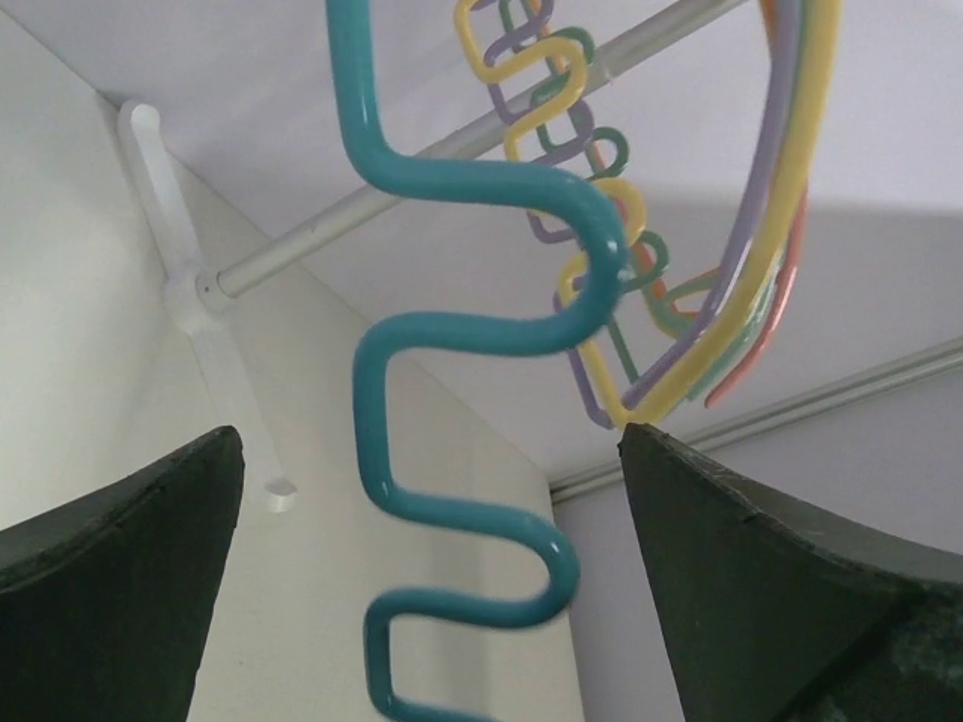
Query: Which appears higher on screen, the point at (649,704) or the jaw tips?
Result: The jaw tips.
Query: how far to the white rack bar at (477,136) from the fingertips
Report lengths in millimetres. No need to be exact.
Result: 322 mm.
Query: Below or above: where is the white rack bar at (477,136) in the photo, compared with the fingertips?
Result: Above.
